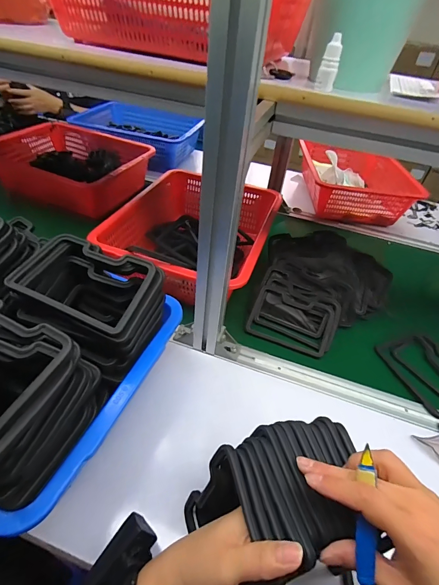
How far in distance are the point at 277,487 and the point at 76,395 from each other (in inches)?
8.12

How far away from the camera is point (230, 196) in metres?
0.34

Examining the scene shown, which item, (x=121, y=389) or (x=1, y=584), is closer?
(x=121, y=389)

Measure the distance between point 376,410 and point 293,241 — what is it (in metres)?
0.36

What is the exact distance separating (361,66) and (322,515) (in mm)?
509

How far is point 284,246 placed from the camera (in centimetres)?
66.6

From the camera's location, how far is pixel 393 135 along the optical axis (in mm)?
393

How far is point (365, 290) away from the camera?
633 mm

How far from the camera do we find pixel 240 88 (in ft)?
0.89

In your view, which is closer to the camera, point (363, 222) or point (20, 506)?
point (20, 506)

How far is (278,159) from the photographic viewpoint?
828 millimetres

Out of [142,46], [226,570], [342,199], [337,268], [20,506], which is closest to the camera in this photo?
[226,570]

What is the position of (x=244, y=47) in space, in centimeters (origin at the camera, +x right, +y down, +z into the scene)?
(2.0, -19.8, 25.2)

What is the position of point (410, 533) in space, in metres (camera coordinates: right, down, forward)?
(0.136, 0.173, 0.223)

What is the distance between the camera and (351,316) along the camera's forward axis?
60.9 centimetres

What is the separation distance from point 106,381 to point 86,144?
0.91 m

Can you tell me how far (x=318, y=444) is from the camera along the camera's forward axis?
1.004ft

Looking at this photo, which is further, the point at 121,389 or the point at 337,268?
the point at 337,268

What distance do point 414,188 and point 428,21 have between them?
0.49 metres

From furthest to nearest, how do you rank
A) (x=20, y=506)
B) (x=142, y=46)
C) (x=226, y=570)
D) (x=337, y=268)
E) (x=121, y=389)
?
(x=337, y=268), (x=142, y=46), (x=121, y=389), (x=20, y=506), (x=226, y=570)

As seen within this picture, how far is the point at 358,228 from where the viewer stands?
88.2cm

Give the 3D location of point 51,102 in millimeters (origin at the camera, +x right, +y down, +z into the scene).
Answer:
(-606, -685, 1125)

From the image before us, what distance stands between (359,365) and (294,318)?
0.597 feet
